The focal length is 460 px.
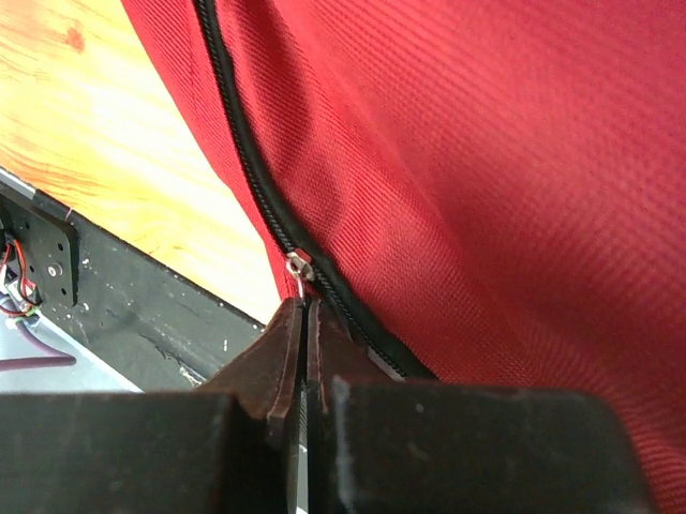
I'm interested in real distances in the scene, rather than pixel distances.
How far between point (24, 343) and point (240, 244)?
12.48 inches

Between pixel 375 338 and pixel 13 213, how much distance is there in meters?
0.314

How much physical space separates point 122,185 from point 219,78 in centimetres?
14.1

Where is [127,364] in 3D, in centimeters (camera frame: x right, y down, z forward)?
(-16.5, 8.2, 33.7)

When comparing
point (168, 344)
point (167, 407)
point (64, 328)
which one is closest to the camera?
point (167, 407)

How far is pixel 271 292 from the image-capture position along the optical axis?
24.9 centimetres

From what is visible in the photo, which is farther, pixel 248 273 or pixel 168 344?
pixel 168 344

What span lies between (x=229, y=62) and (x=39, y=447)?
0.167 meters

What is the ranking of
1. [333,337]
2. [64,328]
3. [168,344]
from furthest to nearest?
[64,328]
[168,344]
[333,337]

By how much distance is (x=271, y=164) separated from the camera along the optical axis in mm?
177

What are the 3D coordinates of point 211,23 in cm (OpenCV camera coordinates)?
(-5.0, -8.8, 16.8)

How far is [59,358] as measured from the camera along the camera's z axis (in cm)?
36.1

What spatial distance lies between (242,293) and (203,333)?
50mm

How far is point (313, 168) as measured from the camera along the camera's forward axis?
175mm

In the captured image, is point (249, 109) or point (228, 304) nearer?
point (249, 109)

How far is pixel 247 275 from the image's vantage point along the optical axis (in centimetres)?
25.3

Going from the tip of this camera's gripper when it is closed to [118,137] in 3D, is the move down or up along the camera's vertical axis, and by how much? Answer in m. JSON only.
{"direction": "up", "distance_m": 0.088}

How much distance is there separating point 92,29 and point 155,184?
9.1 cm

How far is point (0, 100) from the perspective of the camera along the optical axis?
0.306 meters

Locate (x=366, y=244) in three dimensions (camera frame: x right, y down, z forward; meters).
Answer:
(0.008, -0.005, 0.177)

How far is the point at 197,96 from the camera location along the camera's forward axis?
0.177 metres

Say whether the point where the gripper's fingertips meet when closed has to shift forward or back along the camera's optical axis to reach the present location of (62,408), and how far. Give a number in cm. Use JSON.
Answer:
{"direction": "back", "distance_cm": 11.6}

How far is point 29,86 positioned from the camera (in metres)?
0.285

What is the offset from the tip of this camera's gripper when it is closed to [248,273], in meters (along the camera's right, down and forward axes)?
(-0.034, -0.008, 0.104)

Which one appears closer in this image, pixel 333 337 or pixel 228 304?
pixel 333 337

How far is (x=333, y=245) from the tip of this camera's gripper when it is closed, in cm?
4.1

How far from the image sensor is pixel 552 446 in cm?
3.3
